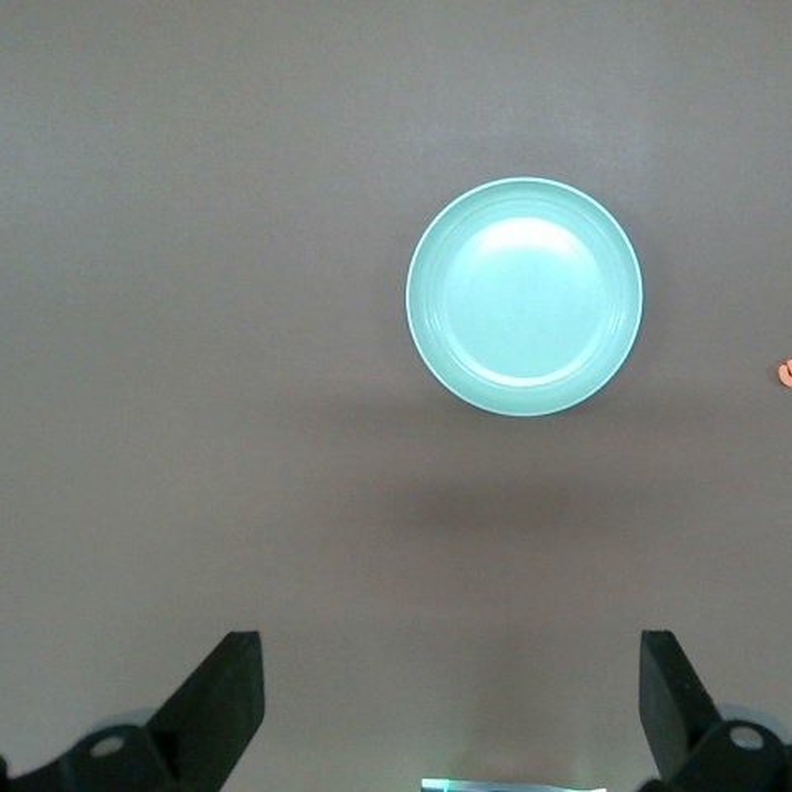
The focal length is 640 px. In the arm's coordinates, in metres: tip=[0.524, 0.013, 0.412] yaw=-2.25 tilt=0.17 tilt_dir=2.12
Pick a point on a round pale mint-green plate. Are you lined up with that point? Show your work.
Round pale mint-green plate: at (523, 276)
Spot straight below the gripper: (508, 357)
Gap right in the image ≈ 0.014 m
Gap up in the image ≈ 0.070 m
Image right, in the arm's axes = (cos(yaw), sin(yaw)) = (cos(-2.25), sin(-2.25)) = (-0.628, -0.778)
Image up, in the arm's axes = (-sin(yaw), cos(yaw)) = (0.778, -0.628)
Move = gap right * image right + gap up * image up = 0.014 * (-0.628, -0.778) + 0.070 * (0.778, -0.628) = (0.046, -0.055) m
New position = tip + move = (0.524, 0.013) + (0.046, -0.055) = (0.570, -0.042) m
Length of the move = sqrt(0.046^2 + (-0.055)^2) = 0.072 m
Lined up (within 0.02 m)? 0.072 >= 0.02, so no
